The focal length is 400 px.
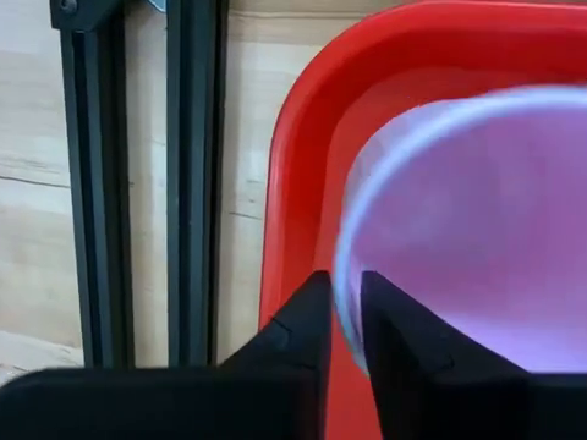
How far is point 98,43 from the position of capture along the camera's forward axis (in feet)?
0.633

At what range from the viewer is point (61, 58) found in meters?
0.198

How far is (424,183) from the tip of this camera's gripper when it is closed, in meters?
0.040

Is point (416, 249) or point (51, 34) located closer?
point (416, 249)

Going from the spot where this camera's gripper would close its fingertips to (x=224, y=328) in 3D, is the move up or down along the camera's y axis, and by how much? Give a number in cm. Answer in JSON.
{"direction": "down", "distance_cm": 4.2}

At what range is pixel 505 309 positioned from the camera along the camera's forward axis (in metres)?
0.118

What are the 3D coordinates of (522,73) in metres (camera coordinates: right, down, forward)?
(0.097, -0.062, 0.162)

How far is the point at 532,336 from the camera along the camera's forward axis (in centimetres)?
11.1

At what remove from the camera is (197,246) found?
209 millimetres

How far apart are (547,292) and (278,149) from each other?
0.121 meters

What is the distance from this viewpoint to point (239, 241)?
0.213 m

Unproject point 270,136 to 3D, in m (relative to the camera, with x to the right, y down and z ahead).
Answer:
(-0.011, -0.041, 0.196)

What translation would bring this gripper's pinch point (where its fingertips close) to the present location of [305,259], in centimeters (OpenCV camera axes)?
(-1.0, 0.0, 8.9)

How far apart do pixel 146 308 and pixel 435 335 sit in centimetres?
20.7

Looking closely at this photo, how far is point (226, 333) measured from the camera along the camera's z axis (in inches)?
9.01

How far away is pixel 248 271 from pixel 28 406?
0.592ft

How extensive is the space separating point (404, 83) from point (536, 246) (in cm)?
9.4

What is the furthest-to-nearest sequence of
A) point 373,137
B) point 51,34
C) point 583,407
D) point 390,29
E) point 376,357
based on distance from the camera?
point 51,34 → point 373,137 → point 390,29 → point 376,357 → point 583,407

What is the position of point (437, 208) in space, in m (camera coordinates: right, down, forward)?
(0.045, -0.004, 0.121)

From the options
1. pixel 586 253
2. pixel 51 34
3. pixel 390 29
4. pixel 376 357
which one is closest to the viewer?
pixel 376 357

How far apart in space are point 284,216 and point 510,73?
11.7 centimetres

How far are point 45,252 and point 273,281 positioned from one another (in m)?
0.154

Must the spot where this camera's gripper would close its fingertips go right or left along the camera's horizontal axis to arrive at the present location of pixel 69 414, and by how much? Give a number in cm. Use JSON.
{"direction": "left", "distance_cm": 3.6}

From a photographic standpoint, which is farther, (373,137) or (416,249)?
(373,137)

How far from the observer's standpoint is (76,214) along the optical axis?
21.8 cm

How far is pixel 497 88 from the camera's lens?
0.166m
